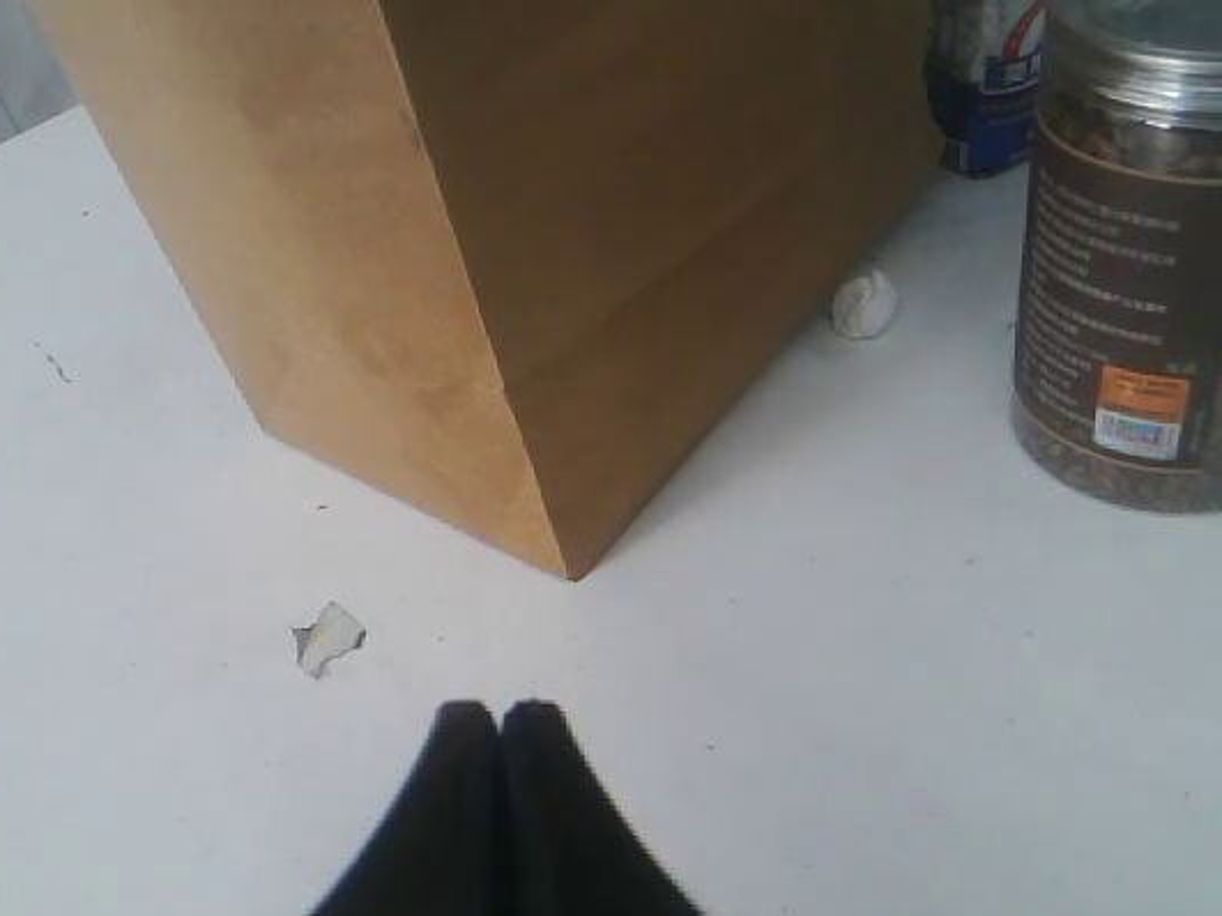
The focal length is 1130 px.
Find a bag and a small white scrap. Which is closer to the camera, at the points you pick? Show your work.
Bag: pixel (553, 330), depth ≈ 26.3 cm
Small white scrap: pixel (327, 640), depth ≈ 32.4 cm
Compare the depths: 26.3 < 32.4
Closer to the camera: bag
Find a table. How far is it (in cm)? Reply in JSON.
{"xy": [26, 443], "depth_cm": 43.6}
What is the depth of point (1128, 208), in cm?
23.6
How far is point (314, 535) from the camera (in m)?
0.36
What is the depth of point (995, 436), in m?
0.32
